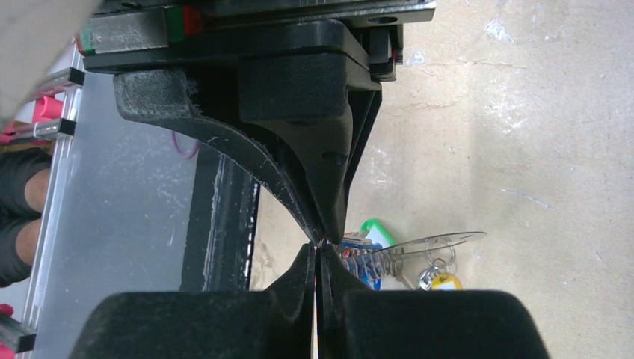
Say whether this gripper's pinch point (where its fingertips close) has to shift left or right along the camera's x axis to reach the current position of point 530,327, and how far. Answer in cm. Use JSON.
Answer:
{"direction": "right", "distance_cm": 2.3}

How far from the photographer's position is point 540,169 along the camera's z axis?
247 mm

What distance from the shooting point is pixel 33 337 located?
61.3 centimetres

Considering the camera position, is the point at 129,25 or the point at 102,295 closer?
the point at 129,25

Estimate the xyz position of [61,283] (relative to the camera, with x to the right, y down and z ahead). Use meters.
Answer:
(-0.485, 0.185, 0.594)

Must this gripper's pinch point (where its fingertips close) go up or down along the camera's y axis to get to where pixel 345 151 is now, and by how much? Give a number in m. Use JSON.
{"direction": "up", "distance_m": 0.036}

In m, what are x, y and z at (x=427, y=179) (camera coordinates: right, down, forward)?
(0.093, -0.004, 0.290)

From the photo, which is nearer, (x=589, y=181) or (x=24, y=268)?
(x=589, y=181)

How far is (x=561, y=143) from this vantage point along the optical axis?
0.795ft

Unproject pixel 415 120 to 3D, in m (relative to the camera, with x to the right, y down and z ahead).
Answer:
(0.086, -0.060, 0.303)

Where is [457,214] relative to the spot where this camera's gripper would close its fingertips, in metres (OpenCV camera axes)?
(0.116, -0.001, 0.125)

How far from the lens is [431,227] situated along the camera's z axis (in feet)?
0.925

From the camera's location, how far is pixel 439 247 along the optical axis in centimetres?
27.6

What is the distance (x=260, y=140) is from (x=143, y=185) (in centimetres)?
48.3

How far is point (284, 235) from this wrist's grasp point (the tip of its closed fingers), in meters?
0.220

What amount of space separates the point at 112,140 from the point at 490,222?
1.995 feet

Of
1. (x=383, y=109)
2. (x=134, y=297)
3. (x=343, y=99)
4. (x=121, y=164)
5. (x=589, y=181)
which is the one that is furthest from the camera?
(x=121, y=164)

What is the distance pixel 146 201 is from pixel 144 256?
0.272ft

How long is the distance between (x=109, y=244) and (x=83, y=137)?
0.817 feet

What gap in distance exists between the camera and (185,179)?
17.88 inches

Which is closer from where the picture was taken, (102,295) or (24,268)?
(102,295)

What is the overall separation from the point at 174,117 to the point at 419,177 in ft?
0.831

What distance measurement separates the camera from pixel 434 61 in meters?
0.303

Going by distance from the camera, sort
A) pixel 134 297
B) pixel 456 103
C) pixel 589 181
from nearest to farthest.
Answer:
pixel 134 297
pixel 589 181
pixel 456 103

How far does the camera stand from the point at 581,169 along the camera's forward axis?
23.4cm

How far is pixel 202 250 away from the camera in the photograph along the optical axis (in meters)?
0.418

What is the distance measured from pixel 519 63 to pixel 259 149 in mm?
260
